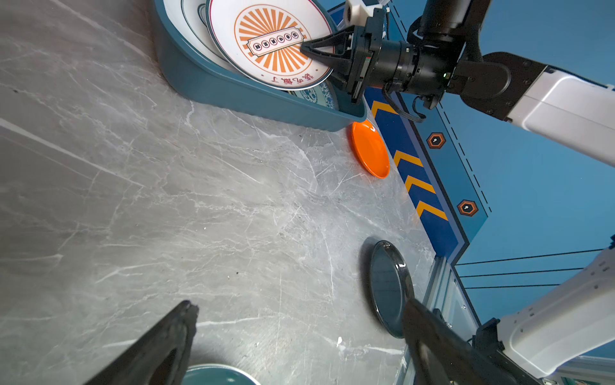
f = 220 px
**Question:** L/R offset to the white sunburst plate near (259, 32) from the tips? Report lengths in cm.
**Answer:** 5.0 left

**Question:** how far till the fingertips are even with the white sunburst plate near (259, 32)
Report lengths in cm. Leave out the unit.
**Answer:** 28.8

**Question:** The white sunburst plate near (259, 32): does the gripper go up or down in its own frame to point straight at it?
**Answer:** up

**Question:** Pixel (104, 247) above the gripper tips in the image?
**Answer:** yes

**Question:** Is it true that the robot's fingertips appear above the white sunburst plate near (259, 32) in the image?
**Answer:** no

